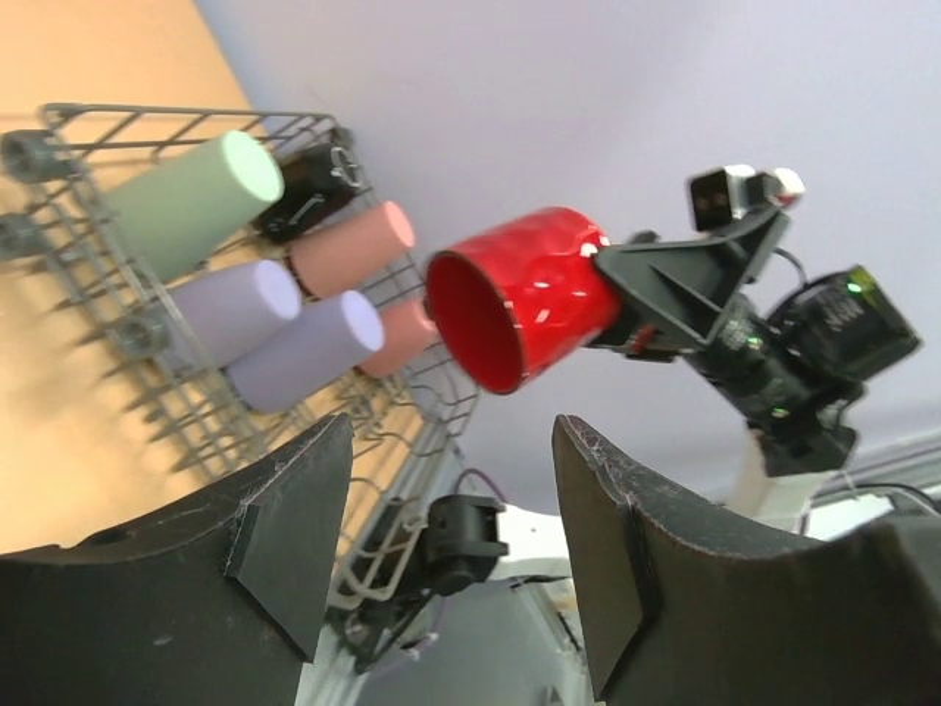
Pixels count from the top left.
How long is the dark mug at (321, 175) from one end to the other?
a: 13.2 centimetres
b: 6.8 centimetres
a
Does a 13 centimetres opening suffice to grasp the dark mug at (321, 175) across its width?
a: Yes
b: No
a
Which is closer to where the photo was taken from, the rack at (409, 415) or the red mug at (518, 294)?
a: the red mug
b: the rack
a
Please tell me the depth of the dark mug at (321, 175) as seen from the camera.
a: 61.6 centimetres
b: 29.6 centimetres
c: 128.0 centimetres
a
